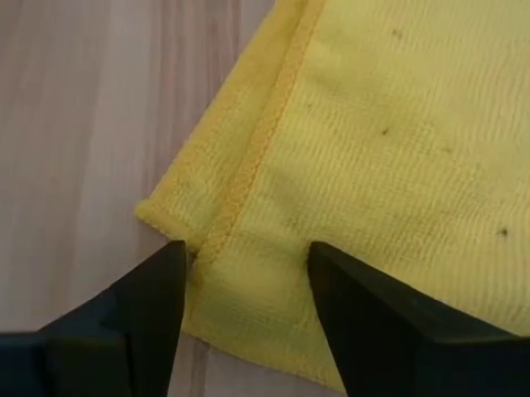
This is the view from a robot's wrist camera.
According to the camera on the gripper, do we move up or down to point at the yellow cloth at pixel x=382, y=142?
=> up
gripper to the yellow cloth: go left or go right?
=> right
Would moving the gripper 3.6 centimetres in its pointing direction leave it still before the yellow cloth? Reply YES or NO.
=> NO
